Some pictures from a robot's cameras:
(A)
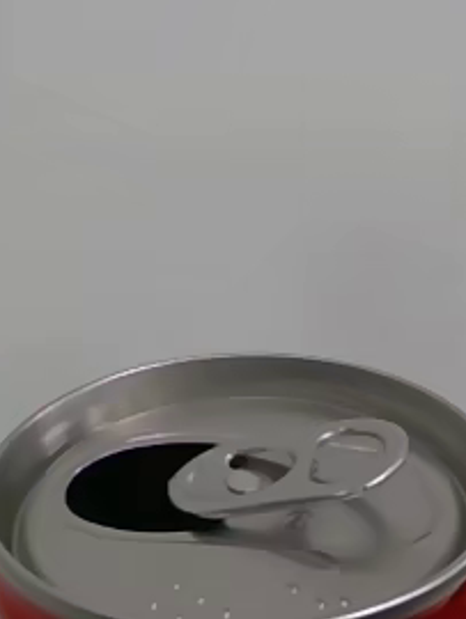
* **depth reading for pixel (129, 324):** 0.326 metres.
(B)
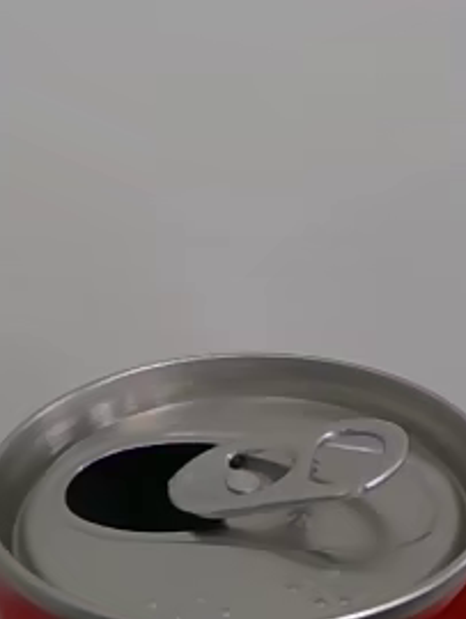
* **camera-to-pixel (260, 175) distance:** 0.201 metres.
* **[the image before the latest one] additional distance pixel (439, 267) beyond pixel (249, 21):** 0.081 metres.
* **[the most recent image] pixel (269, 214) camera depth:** 0.206 metres.
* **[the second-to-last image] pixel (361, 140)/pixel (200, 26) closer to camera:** Pixel (200, 26).
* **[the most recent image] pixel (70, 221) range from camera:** 0.177 metres.
